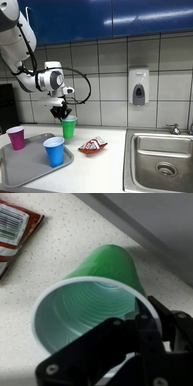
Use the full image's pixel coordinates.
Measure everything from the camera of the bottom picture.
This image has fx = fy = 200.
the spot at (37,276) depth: 29.8 cm
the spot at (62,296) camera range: 17.4 cm
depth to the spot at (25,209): 24.1 cm
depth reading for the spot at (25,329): 34.5 cm
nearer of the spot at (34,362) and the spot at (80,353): The spot at (80,353)
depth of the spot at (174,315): 12.4 cm
